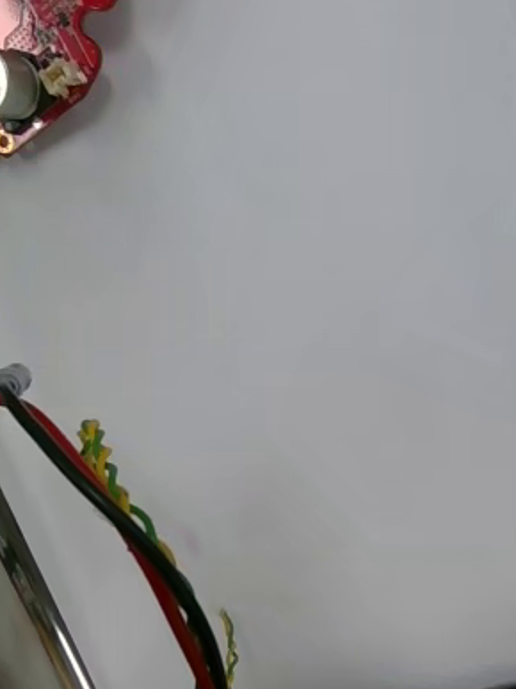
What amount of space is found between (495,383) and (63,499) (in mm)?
134

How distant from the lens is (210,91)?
0.195 m

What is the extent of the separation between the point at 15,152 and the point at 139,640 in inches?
6.07

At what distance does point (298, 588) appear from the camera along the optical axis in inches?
8.33

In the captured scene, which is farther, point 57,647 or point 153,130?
point 57,647

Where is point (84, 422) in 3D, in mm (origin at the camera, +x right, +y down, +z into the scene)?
(-52, 23, 206)

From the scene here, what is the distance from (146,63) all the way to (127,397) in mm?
92

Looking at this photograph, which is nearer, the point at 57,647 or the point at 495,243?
the point at 495,243

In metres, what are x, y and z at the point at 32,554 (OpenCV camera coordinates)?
(-0.074, 0.069, 0.220)

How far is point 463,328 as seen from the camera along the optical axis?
198 millimetres

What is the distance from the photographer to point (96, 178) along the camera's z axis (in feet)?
0.660

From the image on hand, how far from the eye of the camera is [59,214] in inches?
8.01

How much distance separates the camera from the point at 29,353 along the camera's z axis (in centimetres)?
21.0

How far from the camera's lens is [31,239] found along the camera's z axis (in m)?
0.205

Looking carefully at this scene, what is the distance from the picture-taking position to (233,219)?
0.199m

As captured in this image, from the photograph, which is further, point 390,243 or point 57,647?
point 57,647

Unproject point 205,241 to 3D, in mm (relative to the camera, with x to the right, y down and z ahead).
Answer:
(-15, -28, 200)

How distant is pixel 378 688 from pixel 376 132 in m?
0.165

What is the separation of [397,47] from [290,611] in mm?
162

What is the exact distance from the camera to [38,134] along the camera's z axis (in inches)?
7.70

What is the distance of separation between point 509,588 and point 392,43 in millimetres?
155
